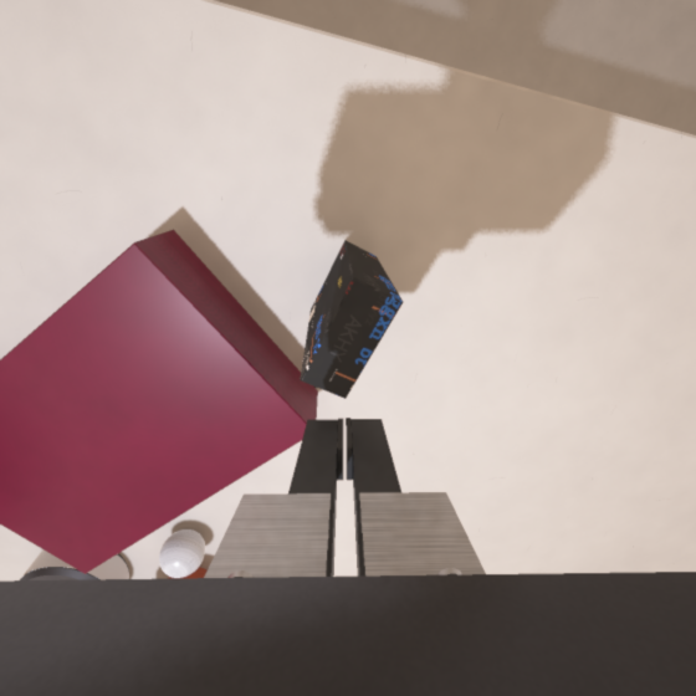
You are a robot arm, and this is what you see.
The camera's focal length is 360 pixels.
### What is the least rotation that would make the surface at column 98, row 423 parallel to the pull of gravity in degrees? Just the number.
90

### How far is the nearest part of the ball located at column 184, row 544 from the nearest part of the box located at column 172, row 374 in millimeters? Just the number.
35

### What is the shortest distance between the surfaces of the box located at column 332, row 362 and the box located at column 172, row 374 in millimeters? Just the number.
37

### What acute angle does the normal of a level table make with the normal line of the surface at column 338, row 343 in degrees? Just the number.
0

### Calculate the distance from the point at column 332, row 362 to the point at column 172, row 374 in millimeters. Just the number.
113

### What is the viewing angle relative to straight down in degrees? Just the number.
25

